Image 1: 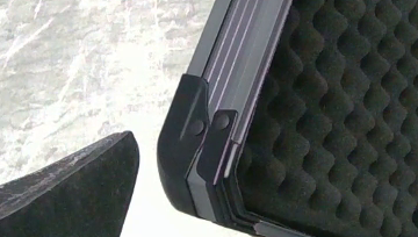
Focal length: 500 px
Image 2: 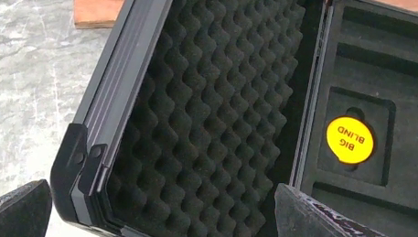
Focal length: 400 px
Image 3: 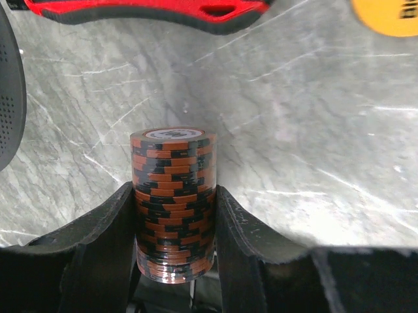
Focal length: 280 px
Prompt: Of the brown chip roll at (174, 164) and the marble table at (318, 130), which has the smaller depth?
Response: the brown chip roll

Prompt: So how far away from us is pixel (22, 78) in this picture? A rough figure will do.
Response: approx. 0.19 meters

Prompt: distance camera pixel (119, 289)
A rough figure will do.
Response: approx. 0.09 meters

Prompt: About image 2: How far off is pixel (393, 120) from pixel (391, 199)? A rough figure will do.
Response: approx. 0.08 meters

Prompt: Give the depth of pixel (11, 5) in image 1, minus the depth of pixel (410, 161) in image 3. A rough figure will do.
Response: 0.28 meters

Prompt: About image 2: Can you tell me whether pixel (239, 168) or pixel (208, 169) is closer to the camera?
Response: pixel (208, 169)

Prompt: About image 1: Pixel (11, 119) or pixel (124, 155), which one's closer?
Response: pixel (124, 155)

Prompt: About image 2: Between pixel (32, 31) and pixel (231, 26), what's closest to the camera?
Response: pixel (231, 26)

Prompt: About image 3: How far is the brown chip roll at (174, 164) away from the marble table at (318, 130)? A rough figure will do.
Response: approx. 0.08 meters

